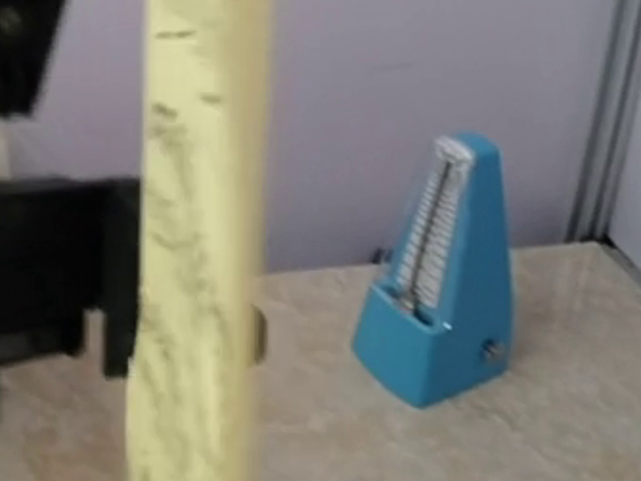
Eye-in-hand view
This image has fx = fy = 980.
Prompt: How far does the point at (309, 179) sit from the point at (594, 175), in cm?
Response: 31.4

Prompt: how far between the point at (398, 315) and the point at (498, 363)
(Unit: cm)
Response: 10.3

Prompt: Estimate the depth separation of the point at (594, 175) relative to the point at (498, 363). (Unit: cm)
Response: 22.4

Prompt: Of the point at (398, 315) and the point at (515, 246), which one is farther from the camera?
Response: point at (515, 246)

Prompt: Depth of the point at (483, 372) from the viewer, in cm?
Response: 78.6

